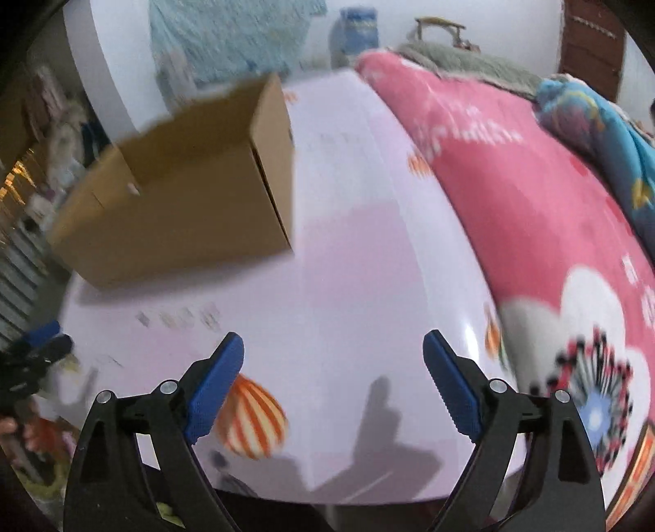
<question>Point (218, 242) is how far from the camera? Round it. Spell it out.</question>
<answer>Twenty centimetres.</answer>
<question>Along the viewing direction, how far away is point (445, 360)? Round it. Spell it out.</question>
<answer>Nine centimetres.</answer>
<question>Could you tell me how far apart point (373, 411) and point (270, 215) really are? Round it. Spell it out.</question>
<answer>Sixteen centimetres.</answer>
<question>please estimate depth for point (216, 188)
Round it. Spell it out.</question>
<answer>Sixteen centimetres.</answer>
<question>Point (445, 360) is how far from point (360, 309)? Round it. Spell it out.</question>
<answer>Ten centimetres.</answer>
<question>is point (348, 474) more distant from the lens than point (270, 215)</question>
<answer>No.</answer>
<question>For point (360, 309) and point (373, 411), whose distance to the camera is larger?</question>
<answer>Point (360, 309).</answer>
